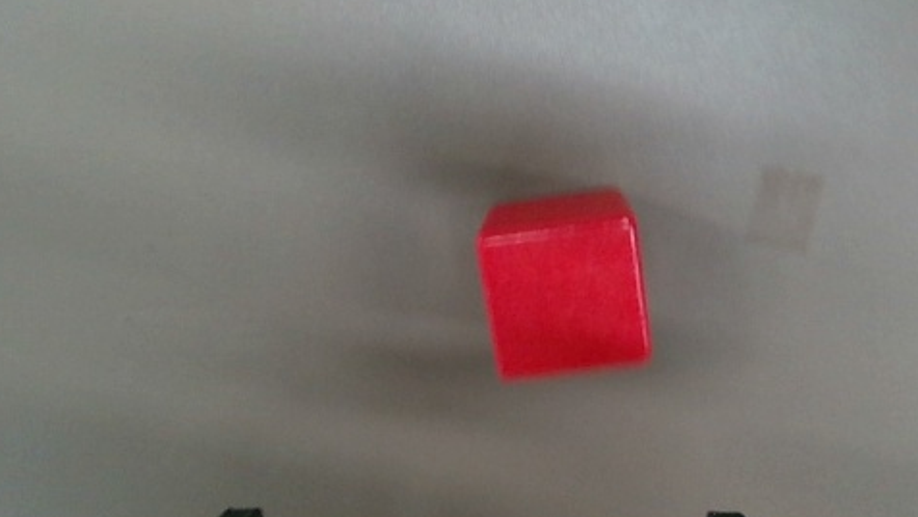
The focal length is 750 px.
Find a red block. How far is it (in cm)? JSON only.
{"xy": [560, 255], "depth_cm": 22.5}
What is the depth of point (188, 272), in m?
0.280
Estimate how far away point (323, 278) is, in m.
0.280
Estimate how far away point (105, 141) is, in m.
0.268
